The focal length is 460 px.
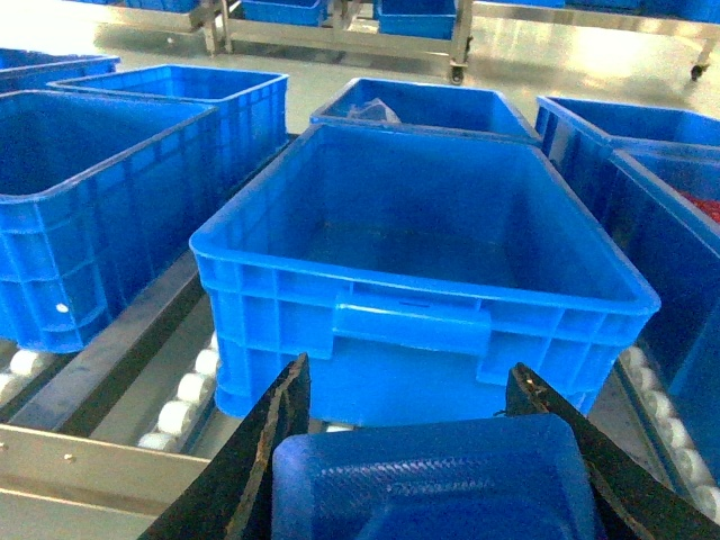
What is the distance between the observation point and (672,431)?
421 millimetres

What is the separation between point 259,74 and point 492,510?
1150 mm

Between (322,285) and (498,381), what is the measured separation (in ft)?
0.469

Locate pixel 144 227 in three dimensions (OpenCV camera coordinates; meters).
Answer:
(-0.260, -0.059, 0.519)

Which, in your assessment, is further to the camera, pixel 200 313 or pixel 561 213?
pixel 200 313

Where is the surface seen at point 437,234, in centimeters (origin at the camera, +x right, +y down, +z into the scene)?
(10.5, -7.0, 71.2)

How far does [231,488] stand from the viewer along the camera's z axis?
6.1cm

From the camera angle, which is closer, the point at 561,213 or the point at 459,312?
the point at 459,312

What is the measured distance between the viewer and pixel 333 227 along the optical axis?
71.3cm

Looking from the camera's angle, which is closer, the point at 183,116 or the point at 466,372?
the point at 466,372

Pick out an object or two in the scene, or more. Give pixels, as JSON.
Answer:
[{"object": "empty blue bin", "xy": [422, 276]}]

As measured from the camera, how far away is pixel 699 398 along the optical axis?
0.406 meters

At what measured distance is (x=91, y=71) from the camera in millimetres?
1040

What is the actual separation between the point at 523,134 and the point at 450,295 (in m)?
0.532

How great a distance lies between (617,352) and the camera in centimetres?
30.4

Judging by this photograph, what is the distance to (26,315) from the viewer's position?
416mm

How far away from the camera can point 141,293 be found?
50.4 centimetres
